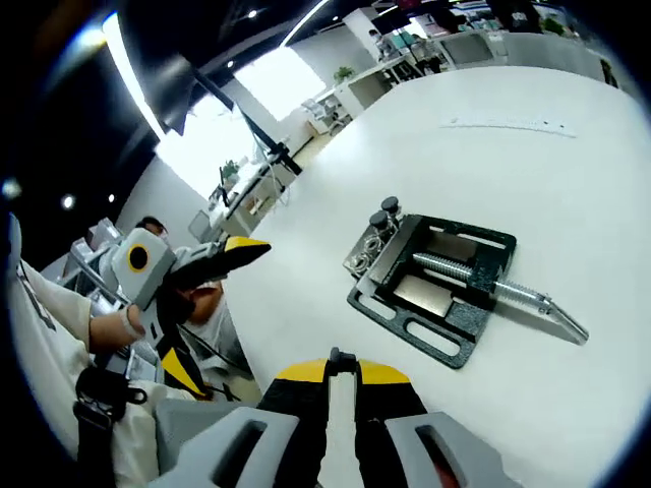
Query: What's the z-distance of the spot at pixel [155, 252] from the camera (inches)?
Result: 6.9 in
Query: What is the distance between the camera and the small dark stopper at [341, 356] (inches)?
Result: 4.6 in
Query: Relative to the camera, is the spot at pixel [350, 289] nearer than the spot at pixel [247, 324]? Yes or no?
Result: yes
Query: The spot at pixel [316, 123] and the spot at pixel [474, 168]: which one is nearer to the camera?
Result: the spot at pixel [474, 168]
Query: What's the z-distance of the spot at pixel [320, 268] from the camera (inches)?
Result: 12.9 in
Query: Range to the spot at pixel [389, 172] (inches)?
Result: 14.3 in
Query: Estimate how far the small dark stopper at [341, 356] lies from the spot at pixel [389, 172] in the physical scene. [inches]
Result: 13.3 in
